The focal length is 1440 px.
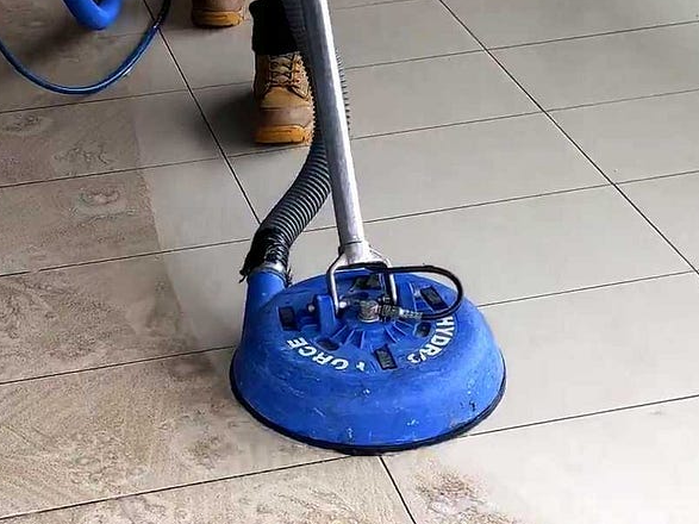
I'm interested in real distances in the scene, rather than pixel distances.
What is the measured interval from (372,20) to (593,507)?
4.66 feet

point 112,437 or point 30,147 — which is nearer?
point 112,437

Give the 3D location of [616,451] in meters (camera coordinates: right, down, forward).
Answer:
(0.30, 0.22, 1.65)

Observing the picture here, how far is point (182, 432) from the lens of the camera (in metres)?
1.68

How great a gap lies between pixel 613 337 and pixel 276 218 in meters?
0.45

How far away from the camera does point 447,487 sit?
1.59 meters

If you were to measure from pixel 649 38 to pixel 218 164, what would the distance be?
0.89 metres

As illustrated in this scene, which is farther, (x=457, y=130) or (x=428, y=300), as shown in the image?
(x=457, y=130)

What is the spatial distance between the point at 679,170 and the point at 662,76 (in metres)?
0.35

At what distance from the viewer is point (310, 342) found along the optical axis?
5.41ft

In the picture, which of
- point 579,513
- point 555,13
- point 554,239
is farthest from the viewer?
point 555,13

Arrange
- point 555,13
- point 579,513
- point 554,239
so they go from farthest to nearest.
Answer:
point 555,13
point 554,239
point 579,513

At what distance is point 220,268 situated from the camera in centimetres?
199

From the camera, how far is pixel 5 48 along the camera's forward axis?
263 cm

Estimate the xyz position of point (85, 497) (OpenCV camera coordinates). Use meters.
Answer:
(-0.29, 0.26, 1.58)

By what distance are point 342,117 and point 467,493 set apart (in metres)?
0.44

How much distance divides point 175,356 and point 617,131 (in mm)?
904

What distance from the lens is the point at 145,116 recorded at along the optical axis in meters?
2.41

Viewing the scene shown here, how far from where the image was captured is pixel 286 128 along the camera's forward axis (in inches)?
90.3

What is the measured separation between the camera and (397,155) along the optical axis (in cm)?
228

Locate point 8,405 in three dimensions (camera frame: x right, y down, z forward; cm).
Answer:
(-41, 17, 172)

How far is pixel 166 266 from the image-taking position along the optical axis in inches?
78.7

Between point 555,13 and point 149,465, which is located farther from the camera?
point 555,13
